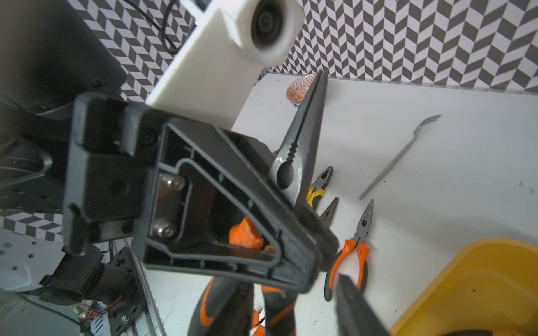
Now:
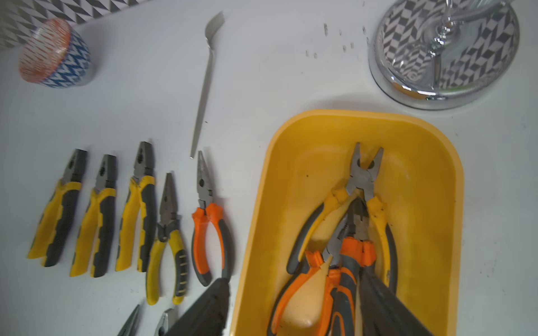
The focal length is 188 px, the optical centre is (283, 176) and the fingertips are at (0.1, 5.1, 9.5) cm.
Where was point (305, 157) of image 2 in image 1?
[478, 273]
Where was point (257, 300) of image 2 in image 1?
out of view
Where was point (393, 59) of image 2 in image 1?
out of view
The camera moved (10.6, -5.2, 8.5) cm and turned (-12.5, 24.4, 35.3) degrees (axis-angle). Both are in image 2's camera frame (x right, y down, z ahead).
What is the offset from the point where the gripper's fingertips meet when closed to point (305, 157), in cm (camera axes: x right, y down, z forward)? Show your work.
Same point in image 1: (478, 273)
Lens distortion: small
Corrected for the turn = (478, 273) rotated by (12.5, -24.4, -35.3) degrees = (361, 138)
Disparity in x = 361 - 305 = 56 px
Pixels from centre = 361 - 283 = 78 px
Depth = (focal length * move right - pixels from centre * move ahead) / disparity = (188 * 10.6 - 78 * 8.5) / 56 = (1992.8 - 663) / 56 = 1329.8 / 56 = 23.7 cm
Right of the camera ~ 2.8 cm
Down from the camera ~ -2.2 cm
From the fingertips = (right, down, depth) - fingertips = (2.8, -2.2, 23.7) - (0.1, 5.1, 9.5) = (2.7, -7.3, 14.2) cm
If I closed now, would that point be between the fingertips? no
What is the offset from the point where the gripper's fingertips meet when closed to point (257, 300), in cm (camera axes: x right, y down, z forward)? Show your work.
Same point in image 1: out of view, so can't triangulate
Depth by eye ~ 18.9 cm
Right of the camera ~ -2.6 cm
Down from the camera ~ 11.7 cm
From the fingertips = (right, down, depth) - fingertips = (-2.6, 11.7, 18.9) - (0.1, 5.1, 9.5) = (-2.7, 6.6, 9.4) cm
If I closed now, would that point be between the fingertips? no
